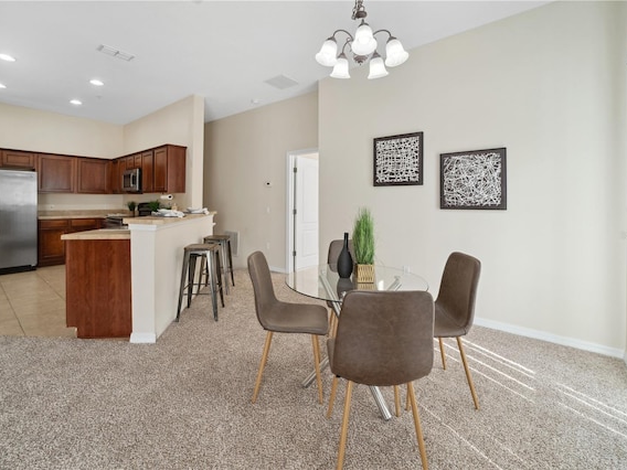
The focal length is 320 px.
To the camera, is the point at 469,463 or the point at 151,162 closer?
the point at 469,463

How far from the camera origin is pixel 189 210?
4.50 metres

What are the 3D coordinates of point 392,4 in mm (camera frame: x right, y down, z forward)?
(687, -2007, 2844)

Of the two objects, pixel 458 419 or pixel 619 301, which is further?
pixel 619 301

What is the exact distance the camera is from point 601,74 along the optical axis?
2.64m

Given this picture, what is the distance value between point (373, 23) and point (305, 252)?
3598 millimetres

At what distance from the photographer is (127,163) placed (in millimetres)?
6265

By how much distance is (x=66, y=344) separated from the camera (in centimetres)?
270

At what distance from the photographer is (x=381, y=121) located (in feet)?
12.7

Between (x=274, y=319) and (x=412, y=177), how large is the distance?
243 centimetres

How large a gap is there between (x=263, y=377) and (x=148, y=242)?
1518mm

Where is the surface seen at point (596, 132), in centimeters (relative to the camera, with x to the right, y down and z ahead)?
(229, -83, 267)

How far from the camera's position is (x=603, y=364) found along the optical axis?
250 cm

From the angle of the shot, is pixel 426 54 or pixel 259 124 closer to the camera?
pixel 426 54

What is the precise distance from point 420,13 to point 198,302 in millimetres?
3844

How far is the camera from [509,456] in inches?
60.7

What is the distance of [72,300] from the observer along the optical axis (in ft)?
9.14

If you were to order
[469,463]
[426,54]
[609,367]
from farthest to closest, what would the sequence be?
1. [426,54]
2. [609,367]
3. [469,463]

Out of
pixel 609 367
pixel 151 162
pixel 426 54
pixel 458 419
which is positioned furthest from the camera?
pixel 151 162

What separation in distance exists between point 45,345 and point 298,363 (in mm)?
2140

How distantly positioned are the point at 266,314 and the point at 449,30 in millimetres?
3271

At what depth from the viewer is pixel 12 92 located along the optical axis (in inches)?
198

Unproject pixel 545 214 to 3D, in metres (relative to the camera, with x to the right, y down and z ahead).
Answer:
(2.05, -0.18, 2.90)
